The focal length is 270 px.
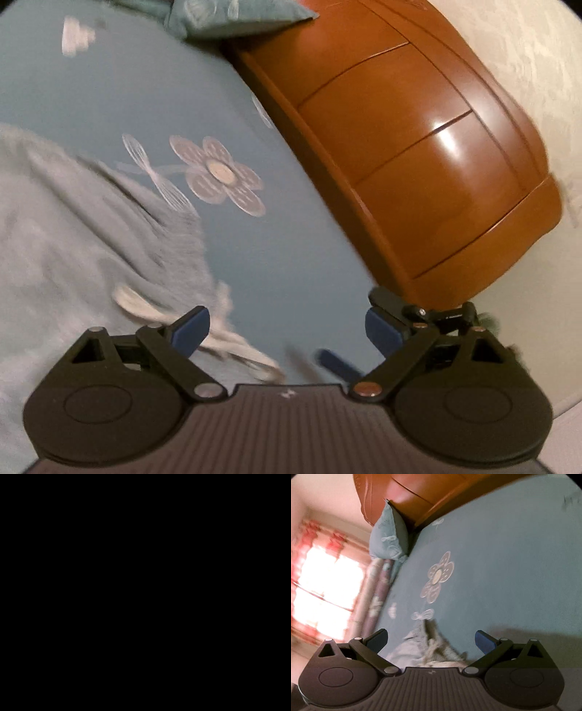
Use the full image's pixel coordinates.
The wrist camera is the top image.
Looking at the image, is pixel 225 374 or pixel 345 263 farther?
pixel 345 263

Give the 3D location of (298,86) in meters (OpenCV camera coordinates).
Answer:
(0.028, -0.402, 0.610)

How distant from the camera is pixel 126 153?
9.54 inches

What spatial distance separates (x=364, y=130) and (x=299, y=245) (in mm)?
336

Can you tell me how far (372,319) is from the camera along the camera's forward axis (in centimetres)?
12.6

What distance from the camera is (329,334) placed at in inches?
14.05

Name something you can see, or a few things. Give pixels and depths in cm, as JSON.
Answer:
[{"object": "glossy wooden headboard", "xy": [418, 146], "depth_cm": 52.7}, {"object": "blue bedsheet", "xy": [277, 256], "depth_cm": 36.2}, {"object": "pale grey-green garment", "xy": [73, 256], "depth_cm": 14.7}, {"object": "white drawstring", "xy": [233, 345], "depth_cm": 20.7}]

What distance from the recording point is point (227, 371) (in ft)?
0.638

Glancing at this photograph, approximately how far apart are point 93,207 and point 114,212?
0.019m

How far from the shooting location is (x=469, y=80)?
483 mm

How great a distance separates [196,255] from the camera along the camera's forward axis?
223 millimetres

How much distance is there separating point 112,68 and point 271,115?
434 mm

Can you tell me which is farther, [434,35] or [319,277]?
[434,35]

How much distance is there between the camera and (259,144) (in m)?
0.515

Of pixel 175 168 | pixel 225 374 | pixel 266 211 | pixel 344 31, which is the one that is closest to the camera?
pixel 225 374

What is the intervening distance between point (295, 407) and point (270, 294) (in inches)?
10.21

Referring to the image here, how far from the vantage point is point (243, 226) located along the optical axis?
1.117 feet

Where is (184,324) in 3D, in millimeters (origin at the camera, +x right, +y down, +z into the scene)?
(-45, 35, 108)
